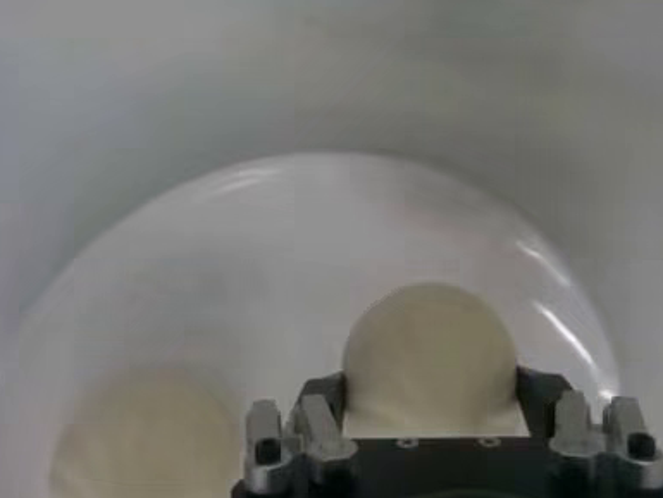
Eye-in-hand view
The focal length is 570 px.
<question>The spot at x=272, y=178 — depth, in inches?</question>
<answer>I'd estimate 10.5 inches.</answer>
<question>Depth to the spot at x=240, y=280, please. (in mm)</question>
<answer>Maybe 277 millimetres.</answer>
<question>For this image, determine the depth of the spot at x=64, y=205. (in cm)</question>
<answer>Roughly 27.7 centimetres.</answer>
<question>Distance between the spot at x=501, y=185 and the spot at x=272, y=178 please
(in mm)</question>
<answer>Roughly 119 millimetres.</answer>
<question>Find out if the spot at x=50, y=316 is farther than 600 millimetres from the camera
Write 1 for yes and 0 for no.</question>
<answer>0</answer>
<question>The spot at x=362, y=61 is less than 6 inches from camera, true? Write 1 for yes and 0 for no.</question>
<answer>0</answer>
